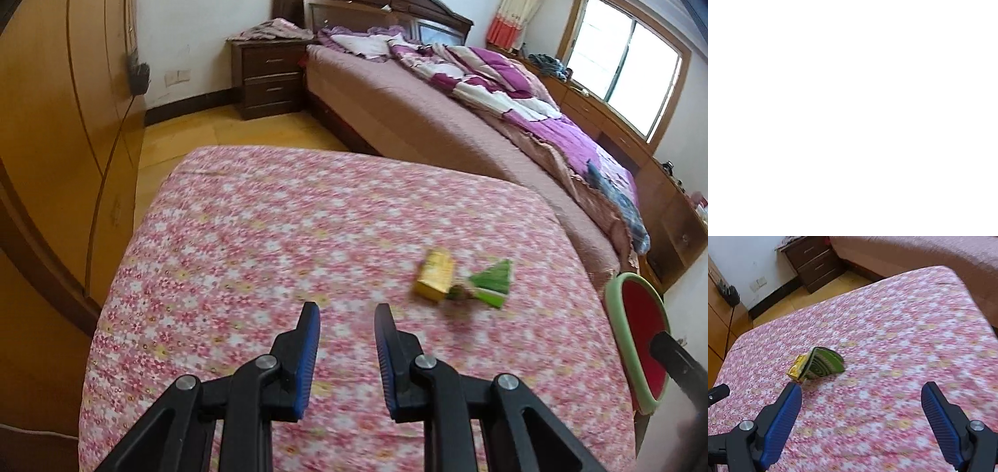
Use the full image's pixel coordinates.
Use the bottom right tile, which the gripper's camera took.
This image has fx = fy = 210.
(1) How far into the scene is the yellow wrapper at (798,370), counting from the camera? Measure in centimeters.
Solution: about 27.5 cm
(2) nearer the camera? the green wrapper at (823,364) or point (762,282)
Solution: the green wrapper at (823,364)
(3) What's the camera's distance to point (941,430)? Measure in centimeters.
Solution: about 8.3 cm
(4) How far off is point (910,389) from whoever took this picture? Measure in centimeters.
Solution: about 22.6 cm
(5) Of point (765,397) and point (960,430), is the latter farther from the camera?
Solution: no
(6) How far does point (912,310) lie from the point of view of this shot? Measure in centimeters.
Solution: about 30.9 cm
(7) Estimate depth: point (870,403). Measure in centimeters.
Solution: about 23.6 cm
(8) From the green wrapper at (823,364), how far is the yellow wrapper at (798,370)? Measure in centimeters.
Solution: about 3.6 cm
